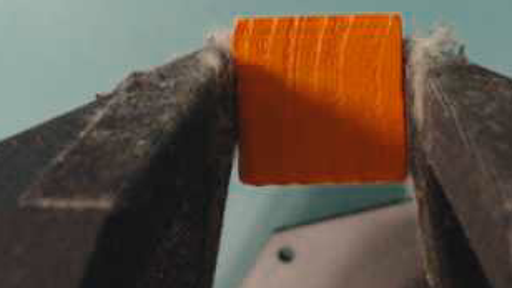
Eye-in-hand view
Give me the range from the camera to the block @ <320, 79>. about 0.154 m
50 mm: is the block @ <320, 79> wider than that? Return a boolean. false
